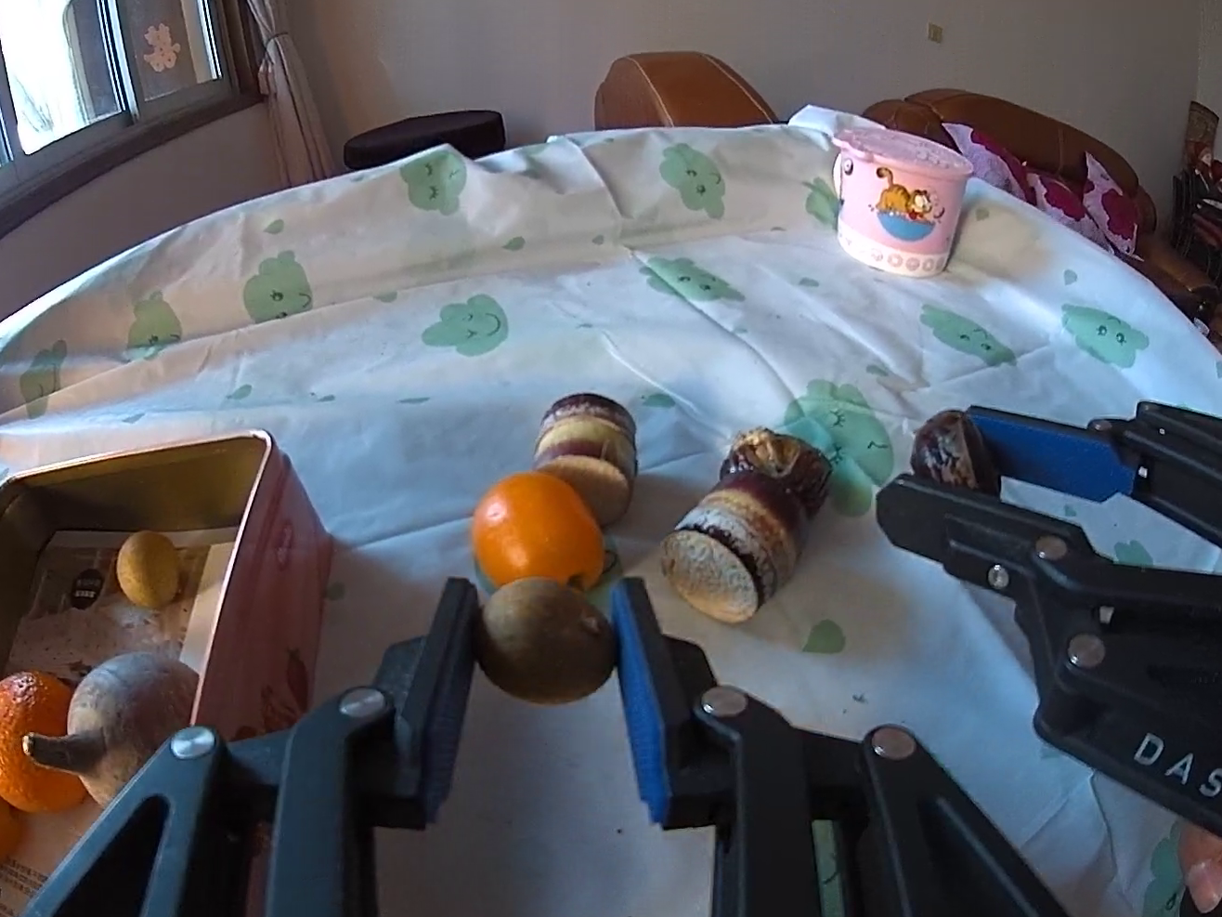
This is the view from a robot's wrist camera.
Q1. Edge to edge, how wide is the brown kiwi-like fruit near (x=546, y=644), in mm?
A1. about 27 mm

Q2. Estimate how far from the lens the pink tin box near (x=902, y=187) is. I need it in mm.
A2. about 269 mm

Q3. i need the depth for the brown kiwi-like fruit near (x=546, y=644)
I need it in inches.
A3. about 3.9 in

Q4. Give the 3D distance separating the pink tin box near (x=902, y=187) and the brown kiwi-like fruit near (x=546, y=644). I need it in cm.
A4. about 34.0 cm

